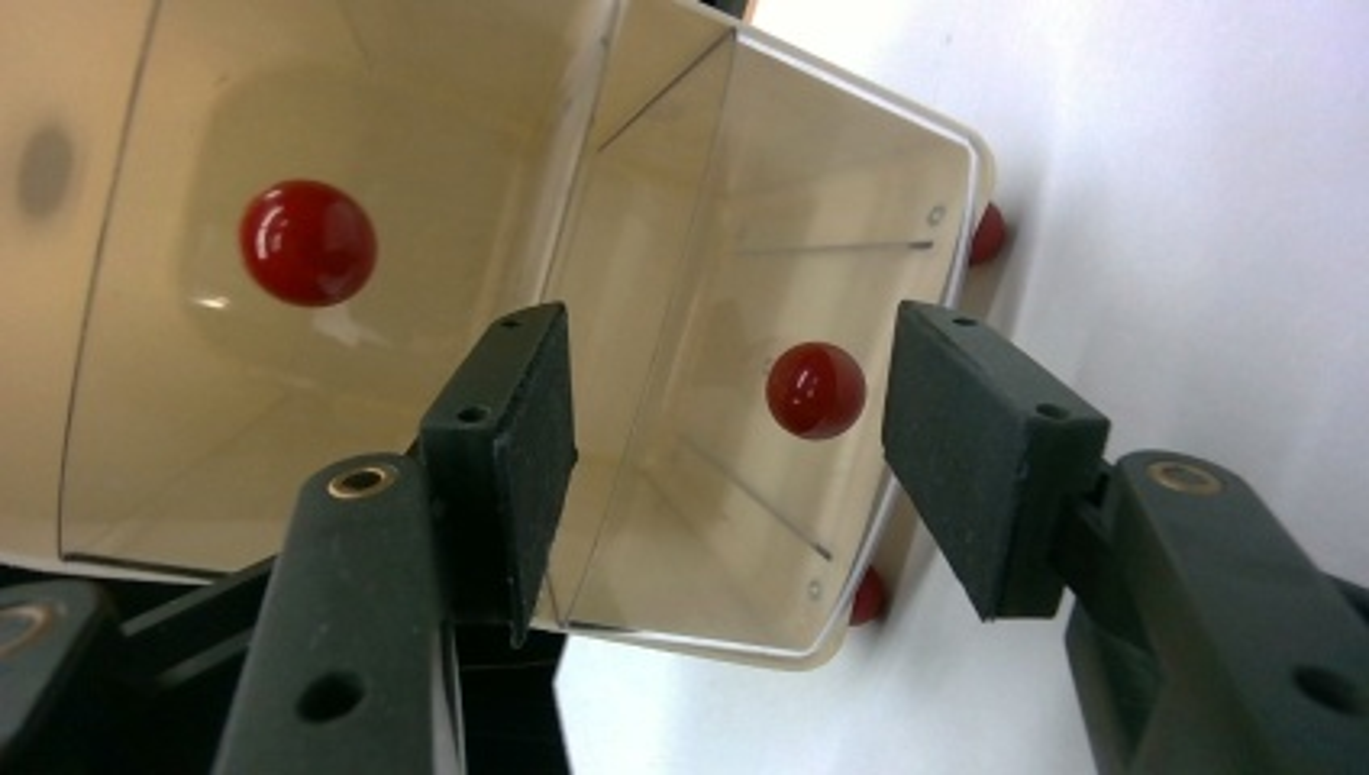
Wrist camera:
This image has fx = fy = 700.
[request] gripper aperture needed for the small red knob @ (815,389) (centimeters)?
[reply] roughly 1.7 centimeters
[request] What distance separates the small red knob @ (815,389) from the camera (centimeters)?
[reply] Roughly 12.1 centimeters.
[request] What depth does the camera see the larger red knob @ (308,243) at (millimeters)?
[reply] The depth is 92 millimeters.
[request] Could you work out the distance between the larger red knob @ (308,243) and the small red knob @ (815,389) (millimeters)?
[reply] I'd say 80 millimeters.
